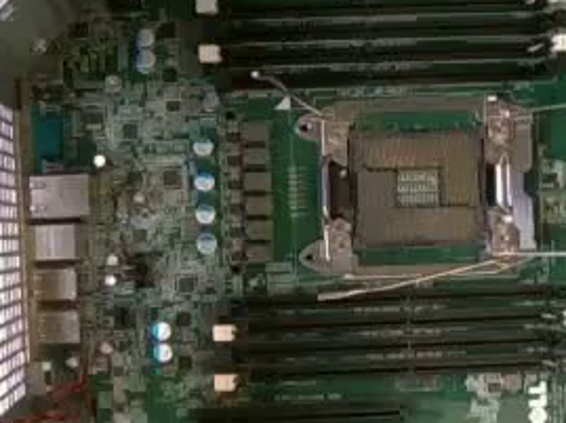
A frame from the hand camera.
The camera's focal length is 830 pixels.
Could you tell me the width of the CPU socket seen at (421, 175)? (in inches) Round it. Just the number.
3
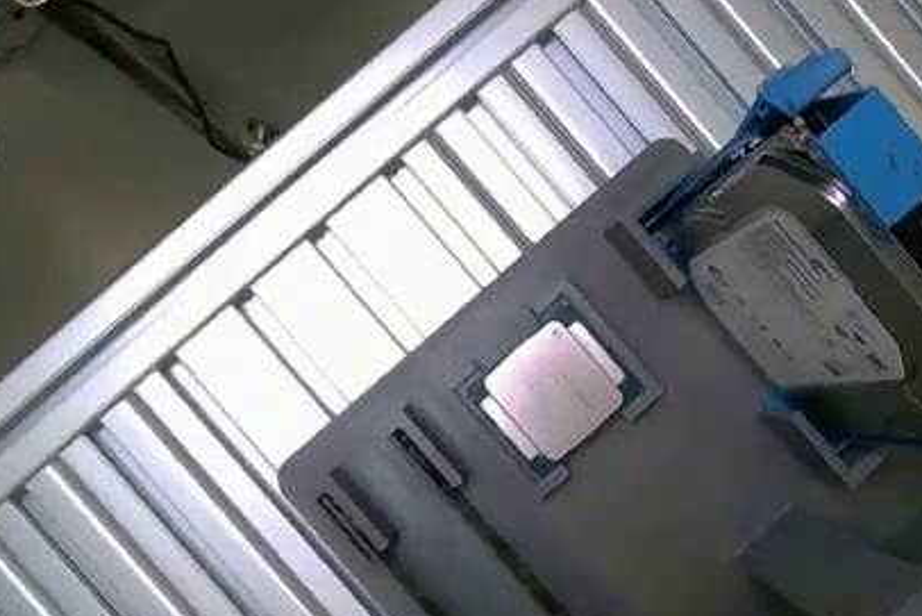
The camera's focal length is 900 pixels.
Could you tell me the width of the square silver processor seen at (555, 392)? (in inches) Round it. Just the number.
2
